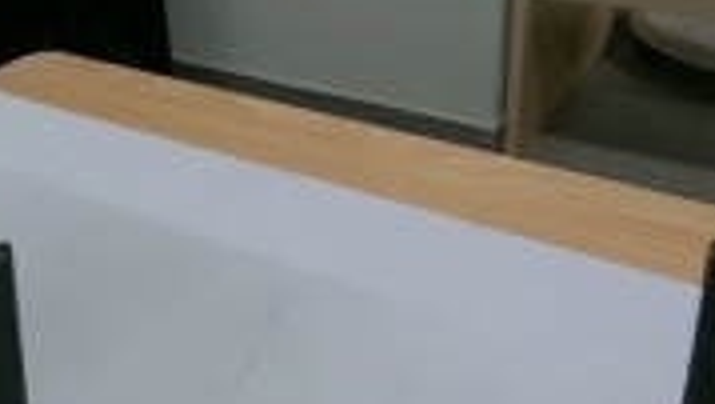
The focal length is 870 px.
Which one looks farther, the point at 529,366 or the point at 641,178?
the point at 641,178

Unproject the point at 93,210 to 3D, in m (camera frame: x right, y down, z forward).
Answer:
(-0.132, 0.004, 0.424)

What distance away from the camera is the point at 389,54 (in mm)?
1575

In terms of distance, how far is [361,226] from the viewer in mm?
406

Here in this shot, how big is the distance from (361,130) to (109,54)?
110.7 centimetres

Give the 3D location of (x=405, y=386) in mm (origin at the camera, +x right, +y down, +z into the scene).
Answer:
(17, 67, 318)

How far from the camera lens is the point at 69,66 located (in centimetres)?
61.4

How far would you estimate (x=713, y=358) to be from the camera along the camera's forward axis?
0.10 m

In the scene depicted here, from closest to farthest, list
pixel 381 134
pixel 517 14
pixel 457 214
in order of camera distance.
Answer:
pixel 457 214 < pixel 381 134 < pixel 517 14

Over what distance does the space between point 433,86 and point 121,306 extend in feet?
4.12

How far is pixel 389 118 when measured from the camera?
1.65 metres

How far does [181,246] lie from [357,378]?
0.12 metres

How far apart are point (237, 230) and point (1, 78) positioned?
0.985 ft

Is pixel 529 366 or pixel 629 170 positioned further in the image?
pixel 629 170

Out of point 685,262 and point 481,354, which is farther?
point 685,262

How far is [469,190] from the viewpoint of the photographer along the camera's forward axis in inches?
18.12

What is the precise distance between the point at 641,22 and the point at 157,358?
1.71 metres

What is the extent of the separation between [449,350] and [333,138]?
207 millimetres

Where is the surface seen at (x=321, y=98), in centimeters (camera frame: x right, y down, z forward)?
(-7.4, -20.1, 170.3)

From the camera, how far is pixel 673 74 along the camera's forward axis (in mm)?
1871

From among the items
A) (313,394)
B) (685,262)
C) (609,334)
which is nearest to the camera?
(313,394)

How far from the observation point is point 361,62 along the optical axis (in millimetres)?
1613

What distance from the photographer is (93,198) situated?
17.07 inches
